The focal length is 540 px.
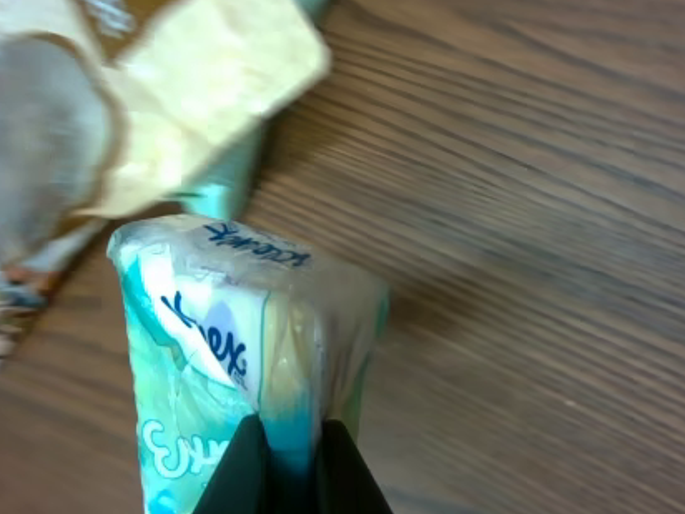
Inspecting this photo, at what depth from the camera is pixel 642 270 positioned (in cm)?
18.2

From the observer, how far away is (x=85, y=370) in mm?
234

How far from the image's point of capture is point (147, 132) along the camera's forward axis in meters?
0.177

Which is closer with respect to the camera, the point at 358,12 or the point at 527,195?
the point at 527,195

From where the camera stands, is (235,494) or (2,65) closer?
(235,494)

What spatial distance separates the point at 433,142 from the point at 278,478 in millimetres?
153

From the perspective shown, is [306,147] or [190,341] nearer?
[190,341]

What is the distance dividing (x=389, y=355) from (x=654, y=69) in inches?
5.22

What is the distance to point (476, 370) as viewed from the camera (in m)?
0.193

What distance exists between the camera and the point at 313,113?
21.5cm

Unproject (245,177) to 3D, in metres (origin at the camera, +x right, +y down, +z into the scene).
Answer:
(-0.038, -0.031, 0.208)

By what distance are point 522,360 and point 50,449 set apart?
20.6 cm

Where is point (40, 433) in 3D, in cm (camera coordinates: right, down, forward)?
(-13.8, 8.1, 23.8)

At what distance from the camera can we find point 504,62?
0.197 m

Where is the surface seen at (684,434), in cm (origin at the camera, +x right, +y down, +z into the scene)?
(10.7, 5.6, 17.5)

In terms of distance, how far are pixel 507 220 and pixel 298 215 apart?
0.257ft

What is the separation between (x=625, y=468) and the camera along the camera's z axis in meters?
0.179

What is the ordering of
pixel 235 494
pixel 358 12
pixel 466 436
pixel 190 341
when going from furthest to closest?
pixel 358 12 > pixel 466 436 > pixel 190 341 > pixel 235 494

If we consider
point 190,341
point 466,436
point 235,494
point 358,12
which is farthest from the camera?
point 358,12

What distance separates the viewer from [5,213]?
0.202 metres

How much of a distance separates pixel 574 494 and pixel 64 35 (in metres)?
0.237

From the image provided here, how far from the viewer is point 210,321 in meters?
0.088

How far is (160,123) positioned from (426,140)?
96 millimetres
